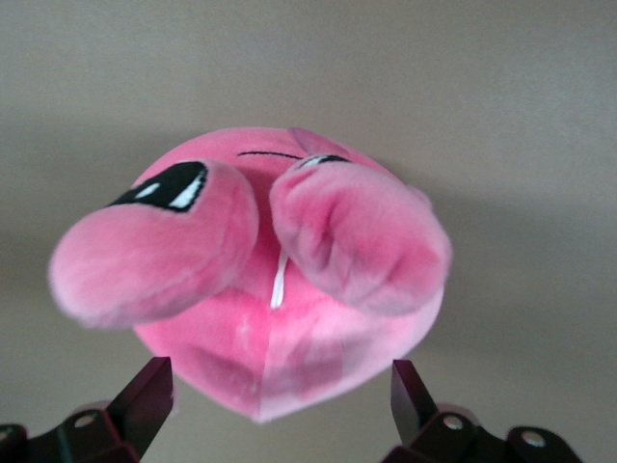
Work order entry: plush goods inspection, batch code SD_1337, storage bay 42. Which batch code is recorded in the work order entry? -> SD_1337
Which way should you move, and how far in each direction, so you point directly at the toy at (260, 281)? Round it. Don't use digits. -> One centimetre left; five centimetres up
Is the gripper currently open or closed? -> The gripper is open, with its two jaws set well apart.
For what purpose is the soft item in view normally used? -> It is normally used for play, comfort or decoration.
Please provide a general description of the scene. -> A pink plush item with black and white eye markings and a thin dark curved line rests against a plain greyish surface. A small white strip, resembling a tag or cord, is visible near its middle. Two dark gripper jaws enter the view from the lower left and lower right corners.
